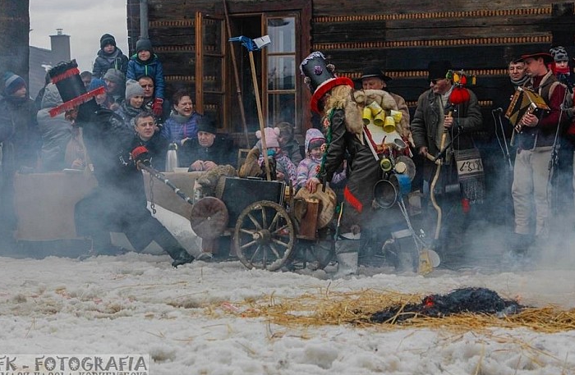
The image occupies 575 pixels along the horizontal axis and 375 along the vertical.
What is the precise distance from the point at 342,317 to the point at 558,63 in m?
5.10

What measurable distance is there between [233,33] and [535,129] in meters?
4.31

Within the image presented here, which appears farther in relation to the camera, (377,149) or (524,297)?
(377,149)

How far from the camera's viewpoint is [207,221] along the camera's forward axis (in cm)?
877

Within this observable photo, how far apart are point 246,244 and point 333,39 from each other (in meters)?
3.56

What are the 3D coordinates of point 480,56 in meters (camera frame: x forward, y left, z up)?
(10.81, -2.26, 1.54)

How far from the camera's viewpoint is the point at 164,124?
10.6 metres

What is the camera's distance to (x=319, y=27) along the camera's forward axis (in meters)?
11.3

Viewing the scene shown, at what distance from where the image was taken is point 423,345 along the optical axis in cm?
528

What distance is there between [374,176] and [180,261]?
81.9 inches

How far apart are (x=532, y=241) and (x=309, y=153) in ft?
8.07

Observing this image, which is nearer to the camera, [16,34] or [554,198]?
[554,198]

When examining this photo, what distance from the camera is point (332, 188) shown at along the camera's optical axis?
31.7ft

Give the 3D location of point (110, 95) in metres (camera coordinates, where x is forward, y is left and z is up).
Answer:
(11.25, 2.14, 1.11)

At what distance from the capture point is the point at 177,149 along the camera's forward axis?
10302 millimetres

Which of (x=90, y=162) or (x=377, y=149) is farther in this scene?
(x=90, y=162)

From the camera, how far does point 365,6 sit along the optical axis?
11.1 m

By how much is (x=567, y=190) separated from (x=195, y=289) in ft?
13.3

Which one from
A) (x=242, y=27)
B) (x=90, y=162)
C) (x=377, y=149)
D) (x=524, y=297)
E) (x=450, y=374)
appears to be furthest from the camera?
(x=242, y=27)

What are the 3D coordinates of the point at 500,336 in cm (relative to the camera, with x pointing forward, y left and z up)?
(542, -125, -87)

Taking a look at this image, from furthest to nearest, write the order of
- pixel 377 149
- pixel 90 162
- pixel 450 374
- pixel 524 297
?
pixel 90 162 > pixel 377 149 > pixel 524 297 > pixel 450 374

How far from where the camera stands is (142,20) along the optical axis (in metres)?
11.7

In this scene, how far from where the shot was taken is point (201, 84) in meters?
11.3
